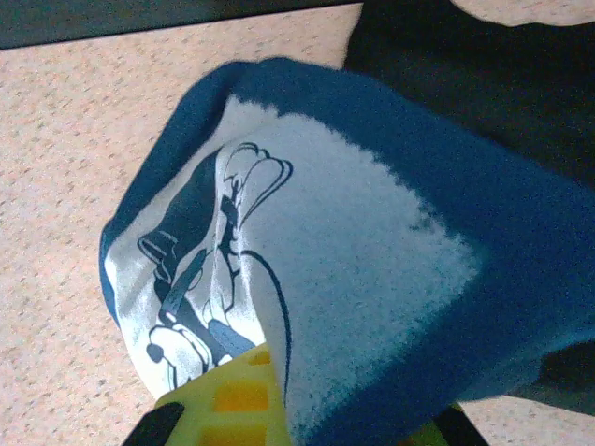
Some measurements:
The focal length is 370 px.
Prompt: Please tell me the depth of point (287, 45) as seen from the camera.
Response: Point (287, 45) sits about 27.6 cm away.

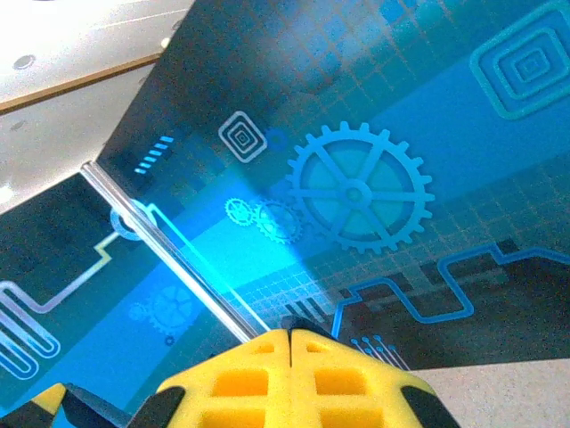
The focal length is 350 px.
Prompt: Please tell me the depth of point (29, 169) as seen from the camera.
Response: Point (29, 169) sits about 307.0 cm away.

